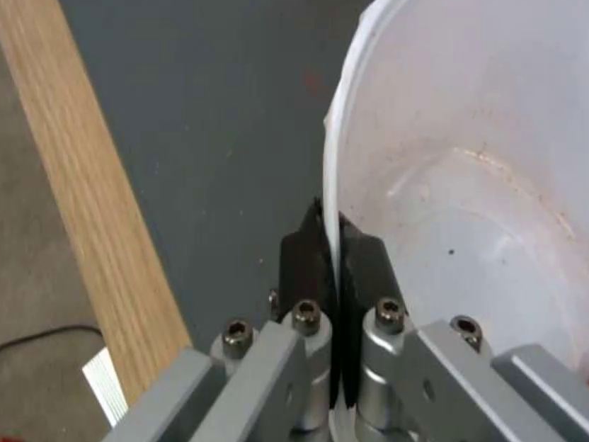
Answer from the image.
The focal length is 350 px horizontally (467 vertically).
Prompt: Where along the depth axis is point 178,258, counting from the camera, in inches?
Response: 6.9

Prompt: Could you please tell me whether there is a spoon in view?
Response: No, there is no spoon in view.

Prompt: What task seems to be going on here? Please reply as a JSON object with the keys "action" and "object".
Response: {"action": "gripping by the rim, perhaps to lift or move it", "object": "white round container"}

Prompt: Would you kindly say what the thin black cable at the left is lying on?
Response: The thin black cable is lying on the brownish floor, next to the wooden edge.

